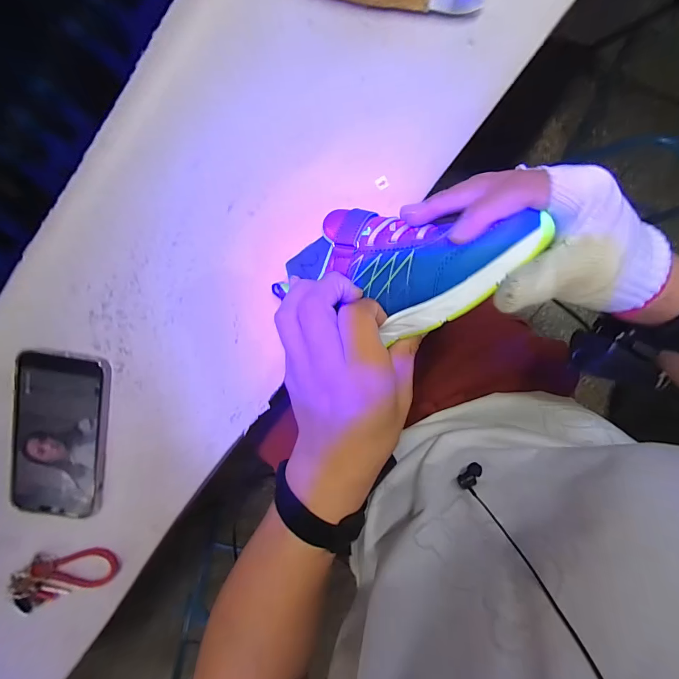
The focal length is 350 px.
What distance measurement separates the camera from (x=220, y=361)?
339 millimetres

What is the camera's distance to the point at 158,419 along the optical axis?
34.8cm

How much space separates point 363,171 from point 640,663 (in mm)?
346

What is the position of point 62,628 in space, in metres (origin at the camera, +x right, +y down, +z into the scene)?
(-0.294, 0.306, 0.385)

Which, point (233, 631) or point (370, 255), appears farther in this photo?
point (233, 631)

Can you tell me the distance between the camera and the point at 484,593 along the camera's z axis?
0.782 feet

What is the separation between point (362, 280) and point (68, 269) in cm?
27.3

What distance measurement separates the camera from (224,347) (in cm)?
33.6

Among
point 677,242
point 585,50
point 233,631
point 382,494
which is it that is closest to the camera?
point 233,631

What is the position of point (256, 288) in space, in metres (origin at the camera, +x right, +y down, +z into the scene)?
(-0.077, -0.048, 0.327)

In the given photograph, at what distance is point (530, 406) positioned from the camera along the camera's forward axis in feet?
1.226

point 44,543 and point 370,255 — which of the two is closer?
point 370,255

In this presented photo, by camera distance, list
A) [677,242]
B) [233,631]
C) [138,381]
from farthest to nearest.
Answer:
[677,242] → [138,381] → [233,631]

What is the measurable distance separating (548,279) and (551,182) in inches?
2.09

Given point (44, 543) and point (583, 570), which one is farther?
point (44, 543)

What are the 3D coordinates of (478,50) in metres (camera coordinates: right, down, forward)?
(0.116, -0.241, 0.286)

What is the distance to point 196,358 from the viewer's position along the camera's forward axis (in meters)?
0.335

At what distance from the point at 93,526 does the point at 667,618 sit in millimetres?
453

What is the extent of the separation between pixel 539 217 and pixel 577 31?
3.633 feet

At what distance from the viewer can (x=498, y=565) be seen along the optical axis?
25.4 cm

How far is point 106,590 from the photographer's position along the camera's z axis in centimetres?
37.6

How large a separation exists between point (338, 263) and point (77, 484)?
1.095 ft

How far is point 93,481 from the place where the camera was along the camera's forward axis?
352 millimetres
